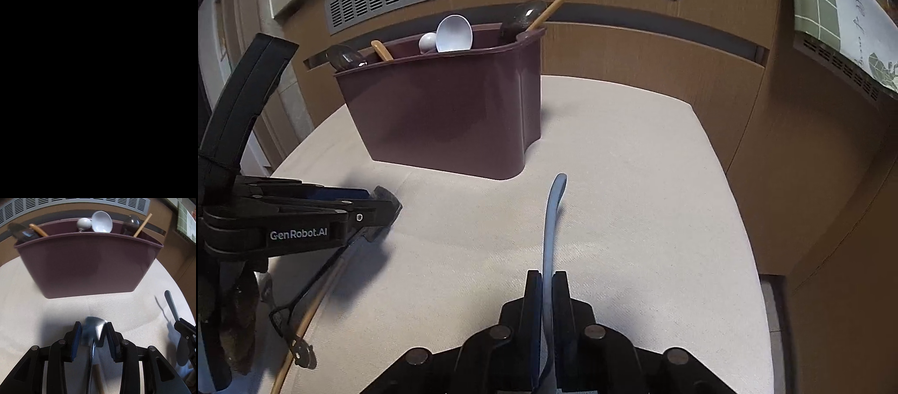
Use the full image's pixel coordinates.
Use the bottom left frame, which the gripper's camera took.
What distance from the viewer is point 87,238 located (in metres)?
0.074

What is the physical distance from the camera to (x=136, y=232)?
0.403ft

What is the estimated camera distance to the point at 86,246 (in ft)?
0.264

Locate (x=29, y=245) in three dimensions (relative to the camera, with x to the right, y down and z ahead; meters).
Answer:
(-0.065, -0.050, 0.061)

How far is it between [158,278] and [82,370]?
0.267 meters

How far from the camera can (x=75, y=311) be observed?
5.41 inches

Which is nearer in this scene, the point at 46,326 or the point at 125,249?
the point at 125,249

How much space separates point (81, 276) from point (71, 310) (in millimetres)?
55

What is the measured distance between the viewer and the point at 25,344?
0.307ft

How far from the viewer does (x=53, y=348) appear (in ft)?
0.202

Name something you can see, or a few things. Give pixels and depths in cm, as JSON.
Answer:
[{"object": "cream tabletop", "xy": [16, 318], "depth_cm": 11.2}, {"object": "maroon utensil holder", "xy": [89, 264], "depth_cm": 10.2}]

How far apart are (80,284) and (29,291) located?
0.110m

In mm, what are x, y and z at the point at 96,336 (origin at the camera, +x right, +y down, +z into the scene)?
(-2, 51, 111)

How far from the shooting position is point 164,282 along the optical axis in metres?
0.209

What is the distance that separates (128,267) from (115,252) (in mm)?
32

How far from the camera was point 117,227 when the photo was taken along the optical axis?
0.126 m

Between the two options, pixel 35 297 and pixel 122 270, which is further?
pixel 35 297

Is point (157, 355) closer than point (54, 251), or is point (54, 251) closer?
point (157, 355)
